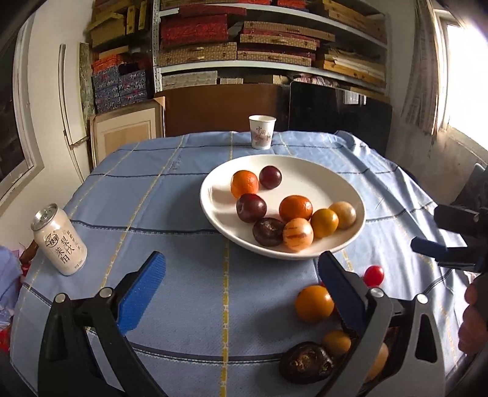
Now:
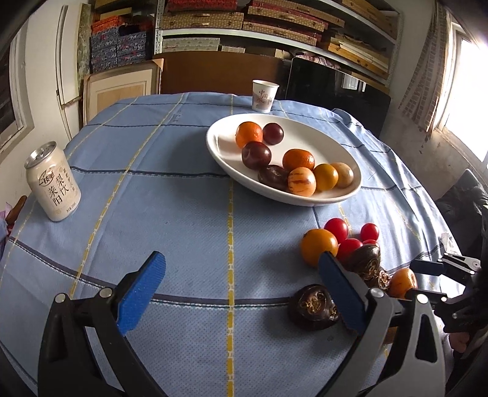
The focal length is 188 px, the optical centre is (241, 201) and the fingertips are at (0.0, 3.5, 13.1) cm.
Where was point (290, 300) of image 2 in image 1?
[282, 356]
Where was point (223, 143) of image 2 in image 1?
[219, 194]
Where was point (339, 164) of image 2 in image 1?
[340, 204]
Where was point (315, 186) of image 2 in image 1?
[312, 237]
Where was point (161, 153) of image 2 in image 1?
[160, 208]
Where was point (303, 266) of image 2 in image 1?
[297, 323]
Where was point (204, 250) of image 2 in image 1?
[200, 310]
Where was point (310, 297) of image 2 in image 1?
[300, 356]
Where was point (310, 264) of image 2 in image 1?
[305, 321]
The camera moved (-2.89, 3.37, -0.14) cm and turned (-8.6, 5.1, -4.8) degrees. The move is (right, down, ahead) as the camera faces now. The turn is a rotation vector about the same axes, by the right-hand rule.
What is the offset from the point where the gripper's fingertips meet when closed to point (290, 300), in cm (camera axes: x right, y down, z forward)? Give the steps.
Same point in image 1: (282, 356)
Lens distortion: significant, but it mostly cancels in the depth
With the camera's turn undone = (282, 356) rotated by (8.6, -5.1, 4.8) degrees = (251, 314)
Disparity in x = 251 - 290 = -39 px
Pixels from centre = 251 - 241 = 10 px
Depth = (focal length * move right - pixels from centre * move ahead) / disparity = (188 * (-2.89) - 10 * (-0.14)) / (-39) = (-543.32 - (-1.4)) / (-39) = -541.92 / (-39) = 13.9 cm
Right of the camera ≈ 4.1 cm
Down from the camera ≈ 8.3 cm
Offset = (right, down, depth) - fingertips = (4.1, 8.3, 13.9) - (0.0, 3.5, 13.1) = (4.1, 4.8, 0.8) cm
If I closed now, would that point be between the fingertips? no
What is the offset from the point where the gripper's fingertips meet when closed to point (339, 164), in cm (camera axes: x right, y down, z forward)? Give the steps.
Same point in image 1: (340, 204)
Lens distortion: too large to triangulate
Depth by eye ≈ 25.1 cm
Right of the camera ≈ 14.8 cm
Down from the camera ≈ -5.5 cm
Offset = (right, down, depth) - fingertips = (14.8, -5.5, 25.1) - (0.0, 3.5, 13.1) = (14.8, -9.0, 12.0) cm
If I closed now, would that point be between the fingertips? no
